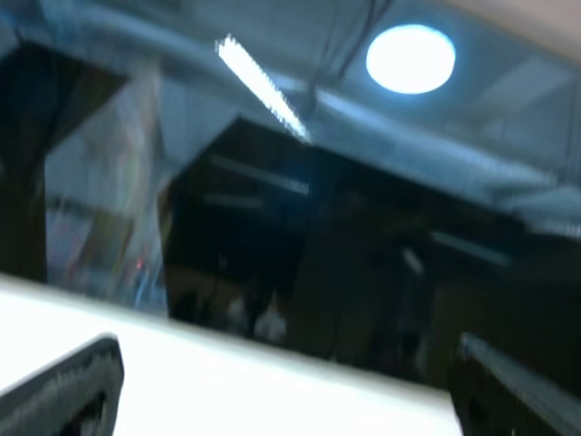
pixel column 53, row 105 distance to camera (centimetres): 79.2
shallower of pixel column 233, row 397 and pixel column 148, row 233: pixel column 233, row 397
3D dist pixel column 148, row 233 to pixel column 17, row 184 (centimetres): 27.5
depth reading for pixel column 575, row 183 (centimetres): 96.4
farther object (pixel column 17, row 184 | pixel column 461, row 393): pixel column 17, row 184
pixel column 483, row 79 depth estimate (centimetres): 82.9
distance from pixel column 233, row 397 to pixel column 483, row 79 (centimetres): 79.6
